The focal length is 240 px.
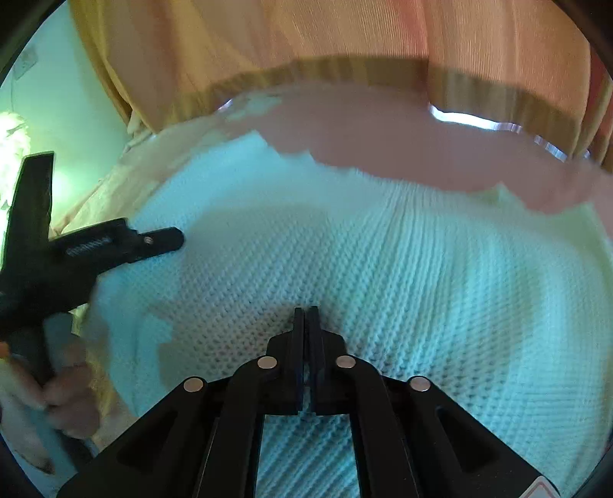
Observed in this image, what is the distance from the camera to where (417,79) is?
0.261 m

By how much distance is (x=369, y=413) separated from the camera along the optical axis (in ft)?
0.168

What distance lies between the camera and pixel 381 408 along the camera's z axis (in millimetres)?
52

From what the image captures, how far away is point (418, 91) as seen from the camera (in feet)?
0.915

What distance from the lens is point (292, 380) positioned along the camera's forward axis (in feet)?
0.230

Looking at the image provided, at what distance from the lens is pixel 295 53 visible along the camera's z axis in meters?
0.286

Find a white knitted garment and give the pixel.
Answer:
[345,249]

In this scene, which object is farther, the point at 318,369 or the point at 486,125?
the point at 486,125

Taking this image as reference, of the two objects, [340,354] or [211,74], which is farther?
[211,74]

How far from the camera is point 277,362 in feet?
0.245

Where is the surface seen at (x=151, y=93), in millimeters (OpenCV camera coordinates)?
(-330, -344, 332)

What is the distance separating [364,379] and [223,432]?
0.149ft

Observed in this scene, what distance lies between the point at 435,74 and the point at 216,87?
1.287 feet

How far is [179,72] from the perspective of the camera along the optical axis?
0.322 metres

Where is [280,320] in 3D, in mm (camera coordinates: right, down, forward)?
(-13, 35, 118)

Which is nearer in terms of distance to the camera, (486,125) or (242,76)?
(486,125)

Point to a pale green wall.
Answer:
[77,107]

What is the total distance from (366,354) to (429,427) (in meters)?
0.055
